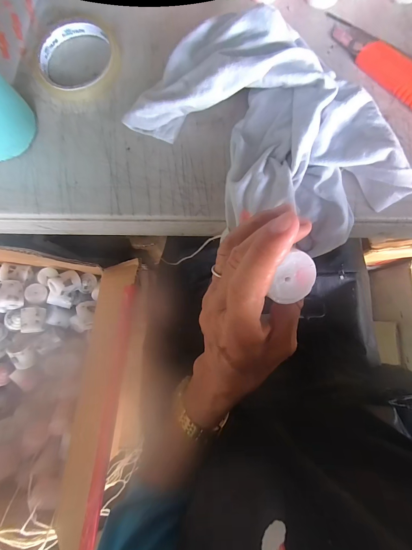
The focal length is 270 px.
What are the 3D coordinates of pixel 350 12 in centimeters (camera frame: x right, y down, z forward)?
(15.0, -27.3, 27.9)

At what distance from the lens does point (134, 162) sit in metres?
0.263

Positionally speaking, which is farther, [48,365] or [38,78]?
[48,365]

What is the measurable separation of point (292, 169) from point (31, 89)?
282mm

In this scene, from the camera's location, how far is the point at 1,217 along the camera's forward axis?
26.7 cm

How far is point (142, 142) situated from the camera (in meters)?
0.264

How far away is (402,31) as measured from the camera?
10.77 inches

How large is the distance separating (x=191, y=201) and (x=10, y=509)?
1.614 ft

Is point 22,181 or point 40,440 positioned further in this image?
point 40,440

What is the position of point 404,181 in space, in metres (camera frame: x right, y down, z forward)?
(0.158, -0.074, 0.213)

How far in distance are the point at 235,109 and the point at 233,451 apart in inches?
12.31

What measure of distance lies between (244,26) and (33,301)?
0.492 m

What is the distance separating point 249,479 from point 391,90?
0.364 metres

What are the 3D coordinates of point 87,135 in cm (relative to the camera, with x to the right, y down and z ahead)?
(-11.9, -14.0, 27.0)

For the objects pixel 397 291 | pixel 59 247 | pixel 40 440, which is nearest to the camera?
pixel 40 440

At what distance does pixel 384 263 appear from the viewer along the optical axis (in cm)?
59.3

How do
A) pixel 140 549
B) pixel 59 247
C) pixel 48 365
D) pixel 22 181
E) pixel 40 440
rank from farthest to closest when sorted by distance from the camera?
pixel 59 247 > pixel 48 365 > pixel 40 440 > pixel 22 181 > pixel 140 549

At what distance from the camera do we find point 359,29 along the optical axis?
10.80 inches

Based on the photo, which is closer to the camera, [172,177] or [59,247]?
[172,177]

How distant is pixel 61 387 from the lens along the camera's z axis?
476 mm

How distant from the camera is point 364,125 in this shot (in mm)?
226

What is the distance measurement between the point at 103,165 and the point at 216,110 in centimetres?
12.3

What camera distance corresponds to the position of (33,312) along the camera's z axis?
460 millimetres
